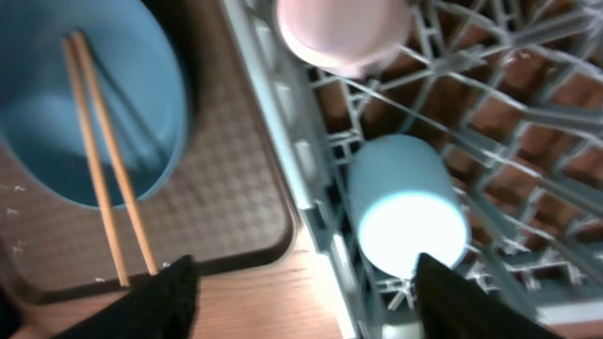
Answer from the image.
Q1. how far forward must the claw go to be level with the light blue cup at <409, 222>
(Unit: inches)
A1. 2.6 inches forward.

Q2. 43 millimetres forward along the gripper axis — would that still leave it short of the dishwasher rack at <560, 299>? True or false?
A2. True.

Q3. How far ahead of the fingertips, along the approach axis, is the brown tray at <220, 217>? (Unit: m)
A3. 0.189 metres or so.

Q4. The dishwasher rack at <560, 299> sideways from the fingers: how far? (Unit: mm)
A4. For the dishwasher rack at <560, 299>: 206 millimetres right.

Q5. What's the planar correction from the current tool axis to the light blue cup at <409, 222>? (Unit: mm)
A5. Go 59 millimetres right and 23 millimetres down.

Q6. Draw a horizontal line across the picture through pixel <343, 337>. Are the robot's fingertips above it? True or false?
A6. True.

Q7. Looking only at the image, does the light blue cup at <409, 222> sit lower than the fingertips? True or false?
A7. False.

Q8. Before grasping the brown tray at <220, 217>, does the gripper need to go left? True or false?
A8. True.

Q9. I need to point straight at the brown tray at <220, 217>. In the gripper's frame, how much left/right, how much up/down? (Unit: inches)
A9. It's 3.2 inches left and 4.0 inches down in the gripper's frame.

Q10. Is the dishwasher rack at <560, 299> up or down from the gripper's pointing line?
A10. Go down.

